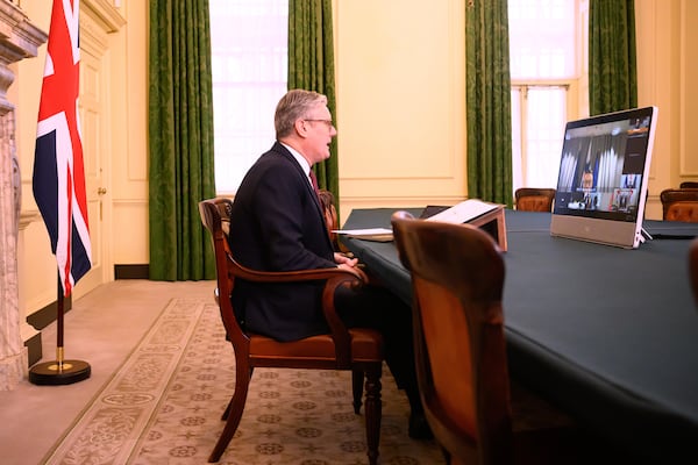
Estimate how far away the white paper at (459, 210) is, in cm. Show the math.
Endpoints: (427, 219), (499, 206)
Real size ≈ 24.9 cm
Size in pixels = √((499 - 427)² + (219 - 206)²) = 73 px
Focal length ≈ 710 px
Depth = focal length · real size / size in pixels = 710 · 24.9 / 73 = 242.2 cm
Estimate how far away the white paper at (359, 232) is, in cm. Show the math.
Endpoints: (333, 232), (391, 229)
Real size ≈ 24.4 cm
Size in pixels = √((391 - 333)² + (232 - 229)²) = 58 px
Depth = focal length · real size / size in pixels = 710 · 24.4 / 58 = 298.7 cm
